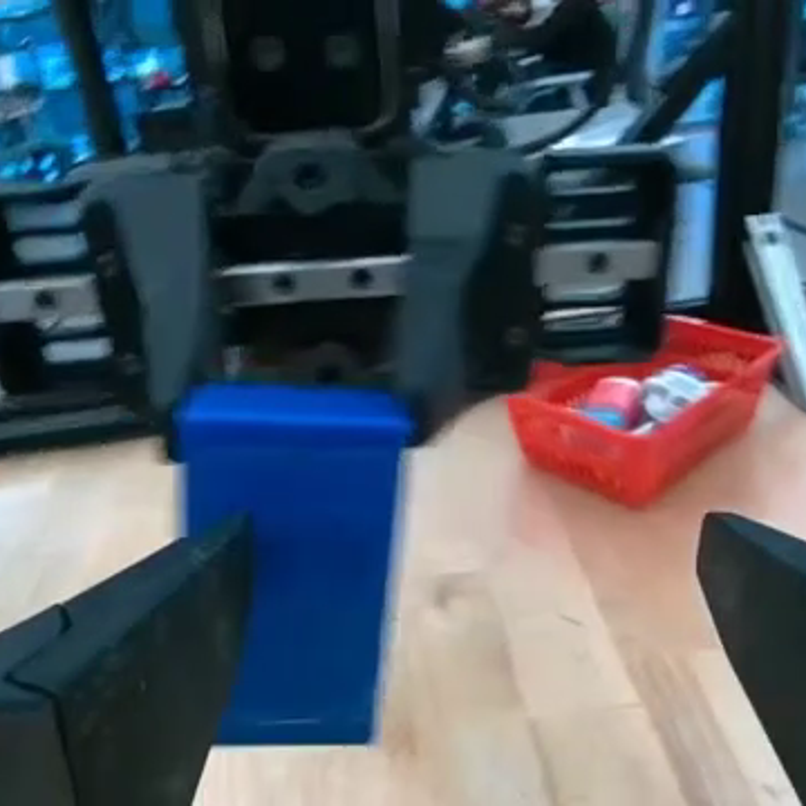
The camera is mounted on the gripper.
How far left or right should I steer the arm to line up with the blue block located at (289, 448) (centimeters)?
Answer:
left 2.8
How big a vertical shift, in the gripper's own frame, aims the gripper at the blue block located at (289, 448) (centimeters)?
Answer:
up 1.3
